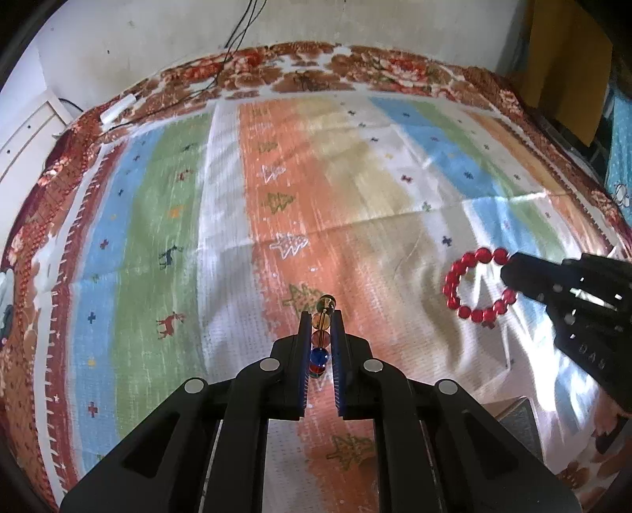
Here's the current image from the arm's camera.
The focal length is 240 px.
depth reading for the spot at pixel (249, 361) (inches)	7.7
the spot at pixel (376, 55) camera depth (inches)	23.9
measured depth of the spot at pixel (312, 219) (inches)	11.4
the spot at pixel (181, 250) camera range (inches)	9.9
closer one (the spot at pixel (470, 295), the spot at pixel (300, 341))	spot at pixel (300, 341)
